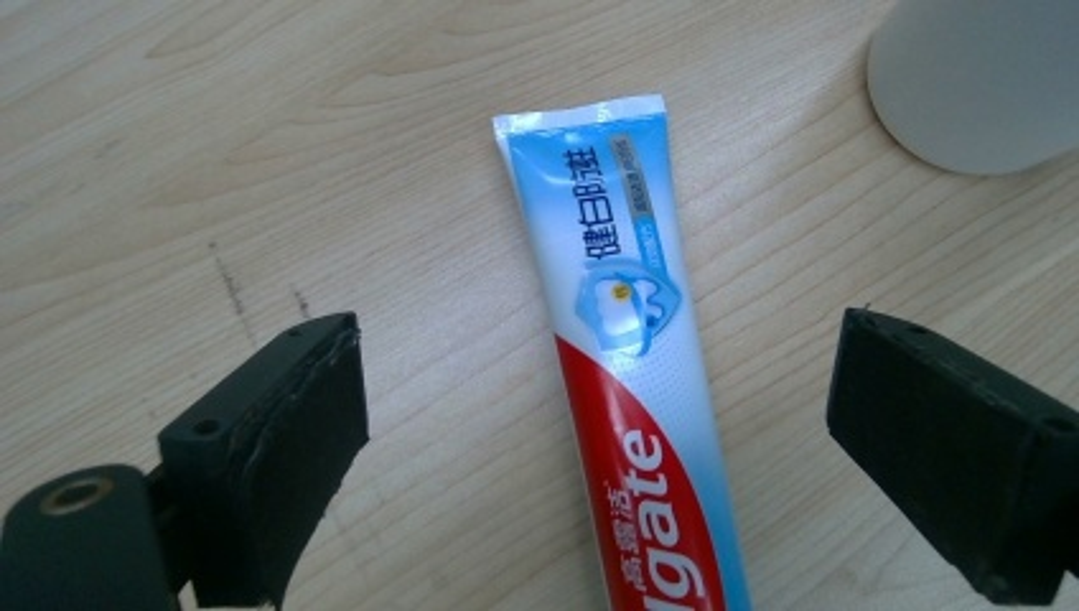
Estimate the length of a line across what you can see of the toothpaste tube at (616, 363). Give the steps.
Physical size ≈ 4.1 cm
Endpoints: (563, 373), (701, 349)
Apparent size = √((701 − 563)² + (373 − 349)²) = 140 px
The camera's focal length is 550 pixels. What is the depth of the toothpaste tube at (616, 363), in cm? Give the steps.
Distance from the camera = focal length × physical size ÷ apparent size = 550 × 4.1 ÷ 140 = 16.1 cm
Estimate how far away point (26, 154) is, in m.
0.21
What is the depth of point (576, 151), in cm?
17.8
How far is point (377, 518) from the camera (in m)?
0.18
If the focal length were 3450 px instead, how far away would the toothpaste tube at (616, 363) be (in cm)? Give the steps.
Distance from the camera = focal length × physical size ÷ apparent size = 3450 × 4.1 ÷ 140 = 101.0 cm
